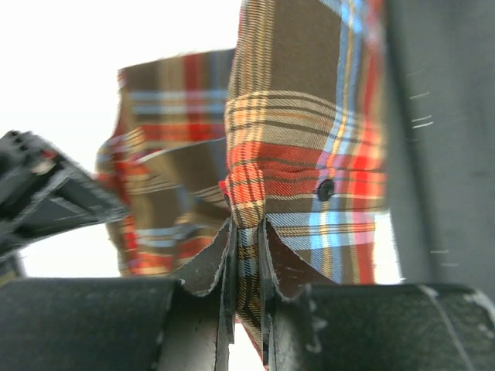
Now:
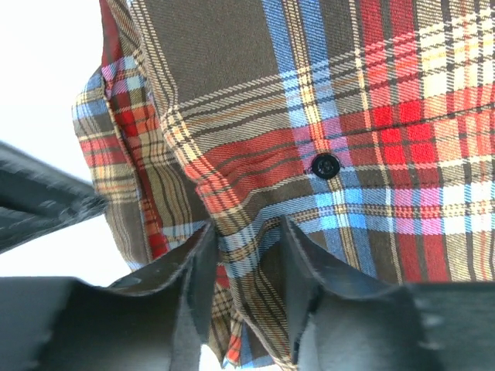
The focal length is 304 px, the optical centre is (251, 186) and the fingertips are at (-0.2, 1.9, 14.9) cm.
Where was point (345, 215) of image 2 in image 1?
[327, 235]
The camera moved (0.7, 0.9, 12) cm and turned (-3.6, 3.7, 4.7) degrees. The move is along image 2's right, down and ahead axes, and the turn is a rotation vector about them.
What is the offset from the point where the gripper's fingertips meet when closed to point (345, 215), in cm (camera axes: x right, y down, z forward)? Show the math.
Same point in image 1: (327, 235)
Lens distortion: small
With the camera's turn undone = (327, 235) rotated by (3.6, -3.7, -4.7) degrees = (309, 210)
Disparity in x = 309 - 345 = -36 px
Pixels from centre = 309 - 251 = 58 px
Depth = (focal length * move right - pixels from centre * move ahead) / disparity = (304 * 0.7 - 58 * 12) / (-36) = (212.8 - 696) / (-36) = -483.2 / (-36) = 13.4 cm
Right of the camera = (x - centre x) * depth / focal length = (345 - 251) * 13.4 / 304 = 4.1 cm
Down from the camera = (y - centre y) * depth / focal length = (215 - 186) * 13.4 / 304 = 1.3 cm
Offset = (right, down, depth) - fingertips = (4.1, 1.3, 13.4) - (-0.2, 1.9, 14.9) = (4.3, -0.6, -1.5) cm
Would the fingertips close on that exact spot? maybe
